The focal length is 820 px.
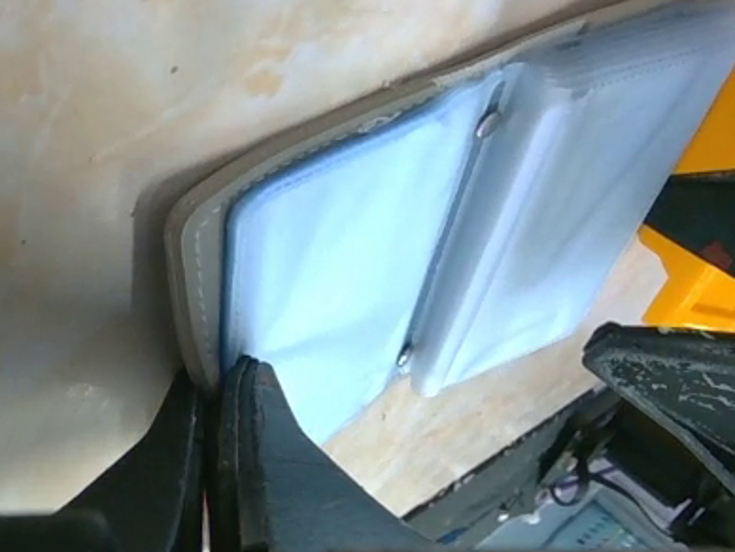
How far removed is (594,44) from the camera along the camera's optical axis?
171 mm

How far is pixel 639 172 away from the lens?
0.208 metres

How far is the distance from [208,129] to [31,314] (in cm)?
3.6

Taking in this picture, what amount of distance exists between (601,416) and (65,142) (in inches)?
19.52

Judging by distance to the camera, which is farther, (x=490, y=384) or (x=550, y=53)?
(x=490, y=384)

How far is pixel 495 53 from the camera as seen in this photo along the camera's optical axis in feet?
0.510

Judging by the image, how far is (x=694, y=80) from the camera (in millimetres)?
192

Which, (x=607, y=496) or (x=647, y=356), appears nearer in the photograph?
(x=647, y=356)

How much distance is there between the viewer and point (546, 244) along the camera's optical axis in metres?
0.199

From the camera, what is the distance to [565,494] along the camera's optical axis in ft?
1.837

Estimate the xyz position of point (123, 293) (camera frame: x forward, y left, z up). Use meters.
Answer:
(0.119, 0.037, -0.003)

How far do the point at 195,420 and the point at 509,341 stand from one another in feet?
0.419

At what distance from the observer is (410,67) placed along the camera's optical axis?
141 mm

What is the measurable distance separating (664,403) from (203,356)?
0.119 m

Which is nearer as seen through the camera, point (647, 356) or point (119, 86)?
point (119, 86)

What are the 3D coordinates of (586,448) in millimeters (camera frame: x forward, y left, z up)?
(545, -135, -109)

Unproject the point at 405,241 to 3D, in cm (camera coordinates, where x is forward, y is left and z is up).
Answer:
(16.6, -0.7, 0.7)

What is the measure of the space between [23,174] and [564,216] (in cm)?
13.4

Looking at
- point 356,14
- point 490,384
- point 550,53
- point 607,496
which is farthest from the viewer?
point 607,496

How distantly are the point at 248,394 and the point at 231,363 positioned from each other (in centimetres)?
1.6

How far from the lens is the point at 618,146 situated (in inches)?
7.48

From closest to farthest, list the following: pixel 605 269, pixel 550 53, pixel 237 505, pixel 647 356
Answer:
pixel 237 505, pixel 550 53, pixel 647 356, pixel 605 269

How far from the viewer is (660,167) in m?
0.213
